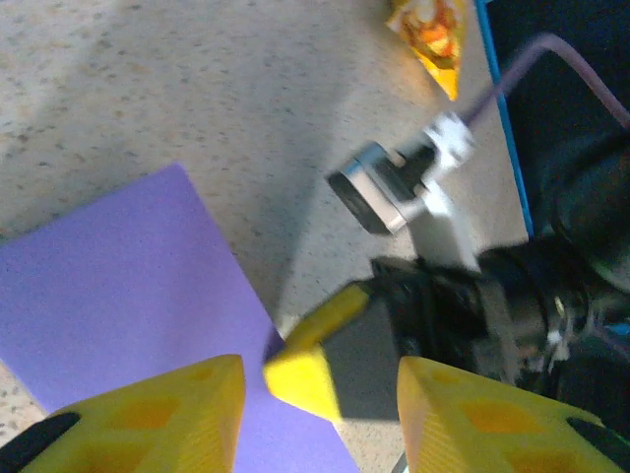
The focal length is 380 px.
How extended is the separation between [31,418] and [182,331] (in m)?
0.064

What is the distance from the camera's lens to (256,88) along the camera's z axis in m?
0.238

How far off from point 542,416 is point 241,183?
7.56 inches

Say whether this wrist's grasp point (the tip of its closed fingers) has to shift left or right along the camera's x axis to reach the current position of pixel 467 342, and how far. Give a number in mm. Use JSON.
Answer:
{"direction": "right", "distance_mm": 59}

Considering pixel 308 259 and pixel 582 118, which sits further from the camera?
pixel 582 118

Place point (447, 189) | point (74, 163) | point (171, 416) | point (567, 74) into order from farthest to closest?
point (567, 74) → point (447, 189) → point (74, 163) → point (171, 416)

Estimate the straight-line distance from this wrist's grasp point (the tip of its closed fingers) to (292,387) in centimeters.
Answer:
8.8

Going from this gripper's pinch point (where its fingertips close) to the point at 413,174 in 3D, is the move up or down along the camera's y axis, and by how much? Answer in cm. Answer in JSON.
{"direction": "up", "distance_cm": 6.1}

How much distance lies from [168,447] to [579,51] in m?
0.629

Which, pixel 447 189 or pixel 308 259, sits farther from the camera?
pixel 447 189

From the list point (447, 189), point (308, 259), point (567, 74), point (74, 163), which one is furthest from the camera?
point (567, 74)

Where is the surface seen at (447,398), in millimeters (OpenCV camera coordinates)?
(24, 29, 69)

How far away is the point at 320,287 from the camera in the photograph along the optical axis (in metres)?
0.266

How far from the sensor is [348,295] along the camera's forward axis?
0.635 ft

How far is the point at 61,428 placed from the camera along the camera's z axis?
0.060 meters

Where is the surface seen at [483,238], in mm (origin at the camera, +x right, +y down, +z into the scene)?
(206, 4, 465)

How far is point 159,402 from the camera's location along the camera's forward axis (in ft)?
0.232

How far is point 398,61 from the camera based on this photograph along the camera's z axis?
35.5 cm

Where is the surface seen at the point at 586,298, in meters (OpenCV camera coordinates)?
(0.128, 0.029, 0.179)

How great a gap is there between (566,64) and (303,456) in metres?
0.574

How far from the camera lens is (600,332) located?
0.193 m

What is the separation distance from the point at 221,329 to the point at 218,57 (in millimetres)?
153

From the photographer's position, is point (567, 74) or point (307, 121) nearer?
point (307, 121)

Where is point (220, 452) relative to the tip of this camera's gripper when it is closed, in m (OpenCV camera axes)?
(-0.020, 0.009, -0.018)

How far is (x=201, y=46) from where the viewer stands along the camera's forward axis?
21.3 cm

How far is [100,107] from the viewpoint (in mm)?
175

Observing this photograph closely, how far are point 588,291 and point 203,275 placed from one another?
7.09 inches
